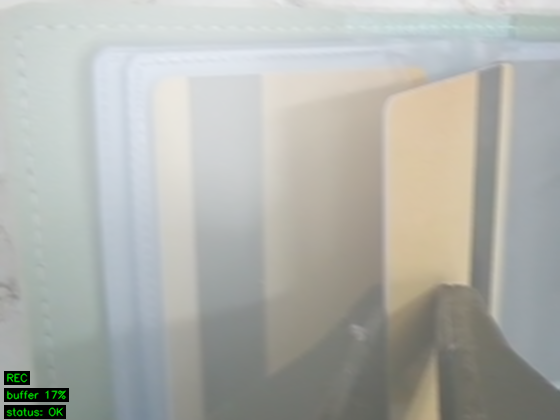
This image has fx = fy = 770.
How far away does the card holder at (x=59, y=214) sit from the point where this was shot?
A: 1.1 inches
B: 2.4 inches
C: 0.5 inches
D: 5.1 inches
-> D
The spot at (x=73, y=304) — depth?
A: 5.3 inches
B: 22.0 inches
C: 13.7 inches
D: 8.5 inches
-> A
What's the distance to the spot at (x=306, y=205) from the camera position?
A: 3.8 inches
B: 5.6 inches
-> B
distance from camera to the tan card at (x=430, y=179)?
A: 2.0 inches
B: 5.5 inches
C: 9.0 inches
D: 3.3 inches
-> B
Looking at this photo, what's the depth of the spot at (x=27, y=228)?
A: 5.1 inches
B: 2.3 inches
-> A
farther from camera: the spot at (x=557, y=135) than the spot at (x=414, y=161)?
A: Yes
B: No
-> A
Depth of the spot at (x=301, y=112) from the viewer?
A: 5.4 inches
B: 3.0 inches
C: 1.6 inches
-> A
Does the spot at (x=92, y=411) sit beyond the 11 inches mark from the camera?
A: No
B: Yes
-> A
